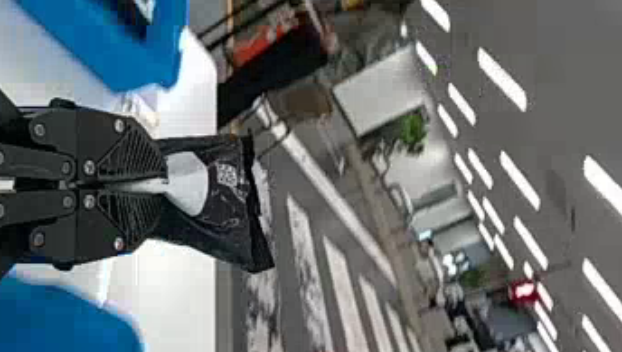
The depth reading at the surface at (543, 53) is 3.93m.
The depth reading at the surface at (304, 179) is 4.36m.
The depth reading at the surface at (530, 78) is 4.38m.
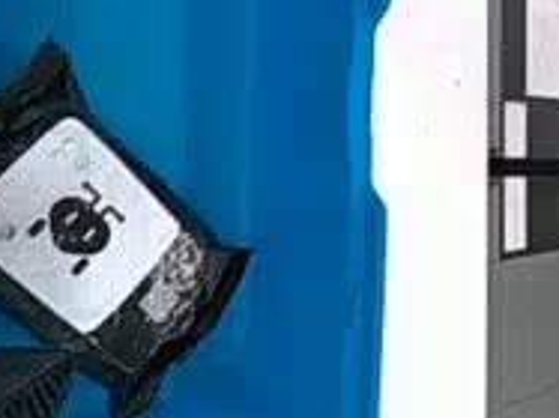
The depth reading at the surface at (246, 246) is 0.32m.
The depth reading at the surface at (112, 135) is 0.26m.
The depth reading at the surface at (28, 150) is 0.23m.
